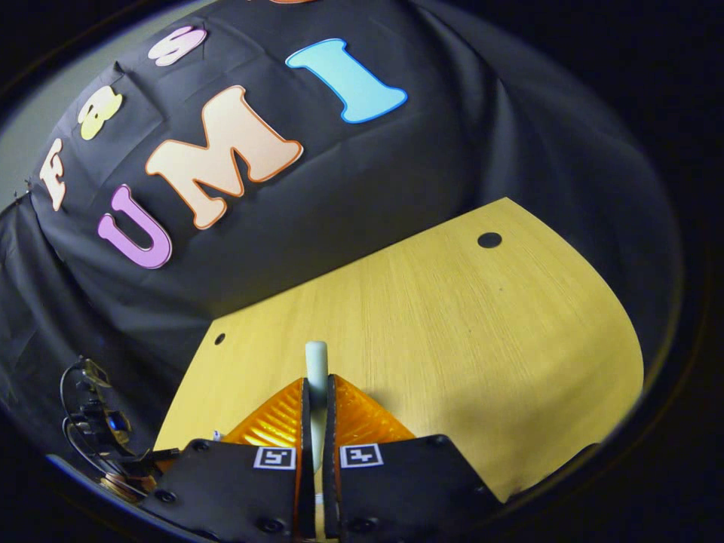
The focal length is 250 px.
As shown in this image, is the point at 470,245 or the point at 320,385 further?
the point at 470,245

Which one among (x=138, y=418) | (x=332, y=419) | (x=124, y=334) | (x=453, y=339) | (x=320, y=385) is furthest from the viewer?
(x=124, y=334)

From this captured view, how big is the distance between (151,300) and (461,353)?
903 millimetres

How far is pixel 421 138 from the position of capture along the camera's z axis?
1.512ft

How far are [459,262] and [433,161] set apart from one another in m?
0.27

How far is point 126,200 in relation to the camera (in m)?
0.43

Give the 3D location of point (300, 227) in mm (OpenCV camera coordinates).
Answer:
(-149, -125, 579)

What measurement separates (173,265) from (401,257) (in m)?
0.67

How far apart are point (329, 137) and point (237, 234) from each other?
0.36 metres

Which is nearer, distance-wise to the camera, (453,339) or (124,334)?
(453,339)

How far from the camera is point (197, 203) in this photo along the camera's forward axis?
1.670 ft

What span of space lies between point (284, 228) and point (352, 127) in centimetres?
32.6

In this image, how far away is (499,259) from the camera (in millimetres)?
402

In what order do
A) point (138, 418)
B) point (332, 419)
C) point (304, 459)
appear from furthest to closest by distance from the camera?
point (138, 418) → point (332, 419) → point (304, 459)

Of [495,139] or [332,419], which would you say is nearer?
[332,419]

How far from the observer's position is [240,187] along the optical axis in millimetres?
507

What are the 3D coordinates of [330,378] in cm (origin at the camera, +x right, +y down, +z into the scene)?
(-1.6, 7.1, 13.0)

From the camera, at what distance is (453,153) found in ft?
1.58

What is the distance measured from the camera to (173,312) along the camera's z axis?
0.65 m

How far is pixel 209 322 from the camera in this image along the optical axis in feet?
2.45

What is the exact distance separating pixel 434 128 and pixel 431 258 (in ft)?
1.11

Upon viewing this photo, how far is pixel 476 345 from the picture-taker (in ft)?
1.01

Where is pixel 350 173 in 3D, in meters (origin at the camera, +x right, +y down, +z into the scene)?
(-0.018, -0.251, 0.508)
